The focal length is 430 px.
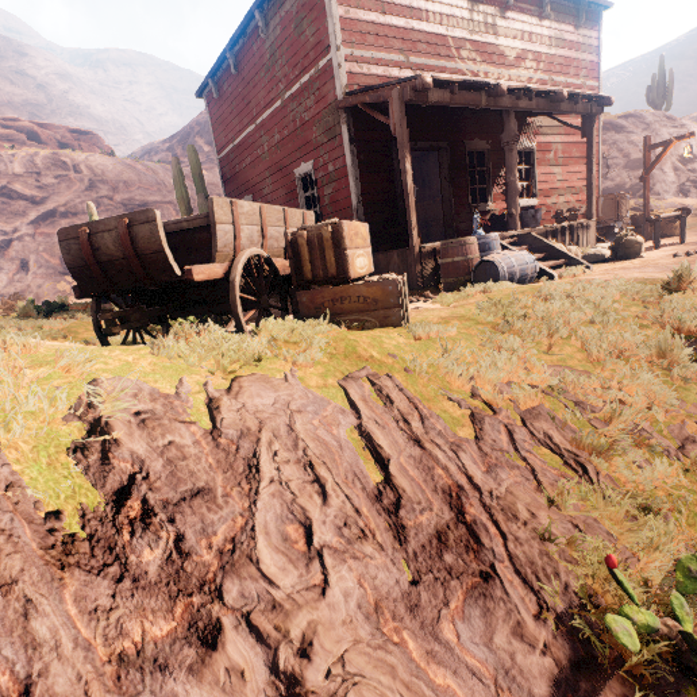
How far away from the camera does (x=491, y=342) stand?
4049 millimetres

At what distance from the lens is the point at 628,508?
2521 mm

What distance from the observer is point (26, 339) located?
7.07 feet

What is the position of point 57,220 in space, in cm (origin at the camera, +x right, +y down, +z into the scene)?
(-2086, -905, 3120)

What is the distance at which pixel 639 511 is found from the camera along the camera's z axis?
2606 millimetres

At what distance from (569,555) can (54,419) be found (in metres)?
2.61

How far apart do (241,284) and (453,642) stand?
3796mm

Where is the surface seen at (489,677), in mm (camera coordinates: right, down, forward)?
(597, 1395, 1758)

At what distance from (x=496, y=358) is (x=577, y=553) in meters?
1.68

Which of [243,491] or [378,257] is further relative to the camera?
[378,257]

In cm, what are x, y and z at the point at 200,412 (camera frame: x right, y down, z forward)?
(-78, 34, 226)

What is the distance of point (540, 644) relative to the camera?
1909 millimetres

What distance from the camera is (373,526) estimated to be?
2033mm

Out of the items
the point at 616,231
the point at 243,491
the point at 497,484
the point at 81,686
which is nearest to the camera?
the point at 81,686

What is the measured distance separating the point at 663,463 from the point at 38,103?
92008 millimetres

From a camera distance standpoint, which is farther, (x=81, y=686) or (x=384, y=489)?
(x=384, y=489)

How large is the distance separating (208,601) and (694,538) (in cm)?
266

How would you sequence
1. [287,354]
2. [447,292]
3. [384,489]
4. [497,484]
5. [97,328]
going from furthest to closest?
[447,292] → [97,328] → [287,354] → [497,484] → [384,489]

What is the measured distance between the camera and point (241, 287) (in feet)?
15.2

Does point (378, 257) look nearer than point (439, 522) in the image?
No

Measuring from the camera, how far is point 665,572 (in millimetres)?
2173

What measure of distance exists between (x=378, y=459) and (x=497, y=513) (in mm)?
743

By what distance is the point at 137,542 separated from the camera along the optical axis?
1.57 meters
